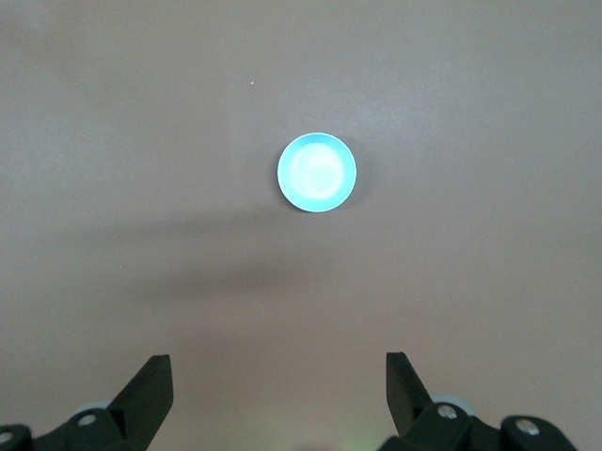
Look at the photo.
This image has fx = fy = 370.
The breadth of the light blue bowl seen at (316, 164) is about 12 cm.
